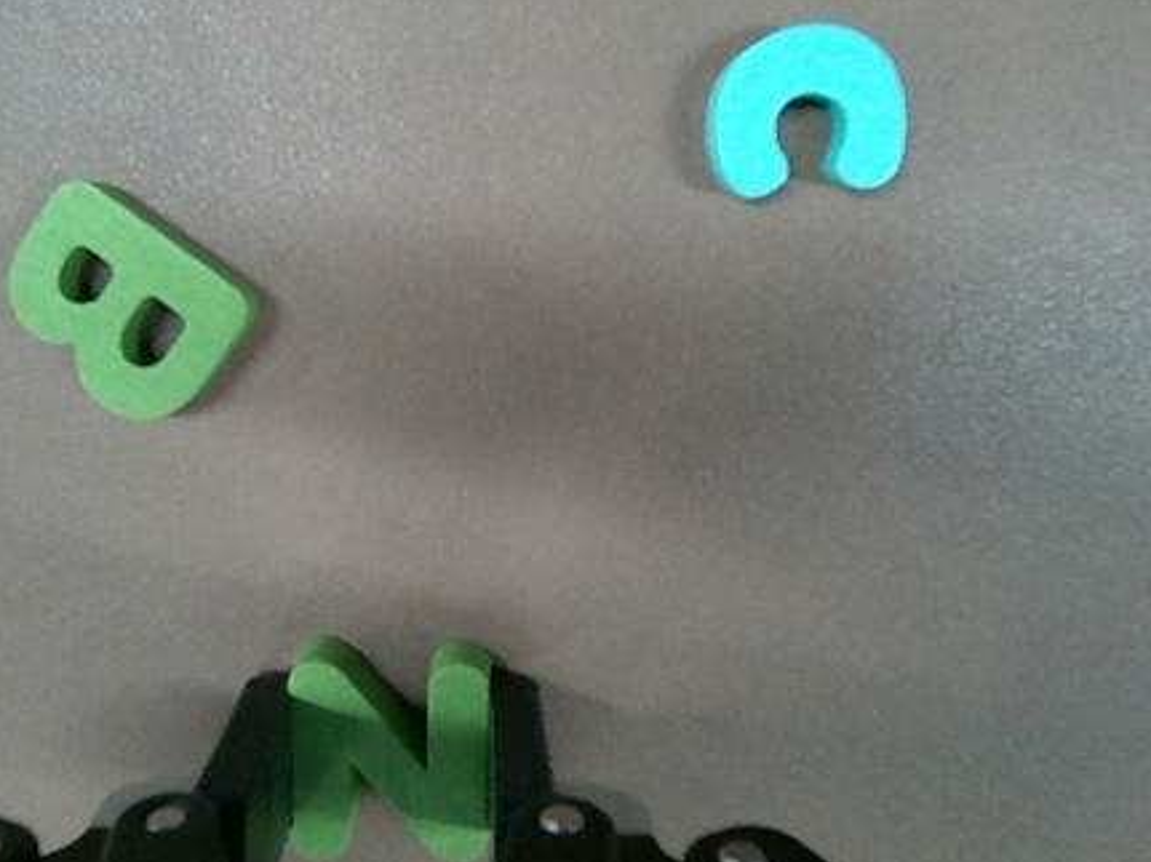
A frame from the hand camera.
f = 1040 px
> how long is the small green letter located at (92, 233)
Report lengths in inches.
around 1.2 inches
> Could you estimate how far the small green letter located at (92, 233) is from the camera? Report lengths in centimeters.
Roughly 13.9 centimeters from the viewpoint.
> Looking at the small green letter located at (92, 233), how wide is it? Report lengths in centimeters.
My estimate is 2.2 centimeters.
